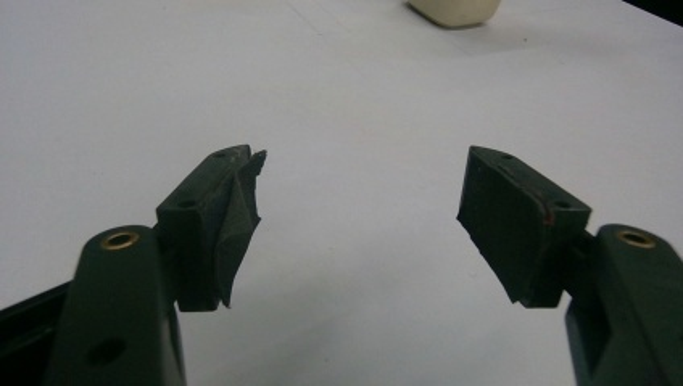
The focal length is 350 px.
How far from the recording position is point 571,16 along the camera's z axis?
17.28 inches

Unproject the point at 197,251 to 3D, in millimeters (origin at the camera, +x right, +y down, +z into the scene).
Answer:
(-31, 13, 77)

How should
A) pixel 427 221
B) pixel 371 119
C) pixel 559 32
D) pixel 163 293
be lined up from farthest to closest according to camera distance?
1. pixel 559 32
2. pixel 371 119
3. pixel 427 221
4. pixel 163 293

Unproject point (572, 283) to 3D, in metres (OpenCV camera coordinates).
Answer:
(0.050, 0.020, 0.075)

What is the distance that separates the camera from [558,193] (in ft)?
0.264

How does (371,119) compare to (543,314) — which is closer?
(543,314)

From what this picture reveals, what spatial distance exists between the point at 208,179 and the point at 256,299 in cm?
6.7

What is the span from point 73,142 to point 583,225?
214 mm

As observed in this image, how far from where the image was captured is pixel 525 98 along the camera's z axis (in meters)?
0.276

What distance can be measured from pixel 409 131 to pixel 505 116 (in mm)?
84

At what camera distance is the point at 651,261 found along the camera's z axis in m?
0.064

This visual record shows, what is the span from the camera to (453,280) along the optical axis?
0.509 ft

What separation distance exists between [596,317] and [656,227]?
0.189 meters

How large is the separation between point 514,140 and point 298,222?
0.534 feet

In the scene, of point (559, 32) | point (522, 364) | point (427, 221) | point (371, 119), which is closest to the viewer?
point (522, 364)

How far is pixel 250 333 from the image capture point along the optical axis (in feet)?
0.415

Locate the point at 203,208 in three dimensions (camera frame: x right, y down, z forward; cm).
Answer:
(-2.9, 0.3, 7.5)

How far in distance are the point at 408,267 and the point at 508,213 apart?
0.245 feet

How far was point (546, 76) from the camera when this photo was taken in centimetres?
31.0

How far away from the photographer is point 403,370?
0.126 metres

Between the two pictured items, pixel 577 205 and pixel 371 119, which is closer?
pixel 577 205

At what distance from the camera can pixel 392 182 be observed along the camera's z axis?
0.190 m

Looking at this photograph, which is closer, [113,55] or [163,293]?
[163,293]
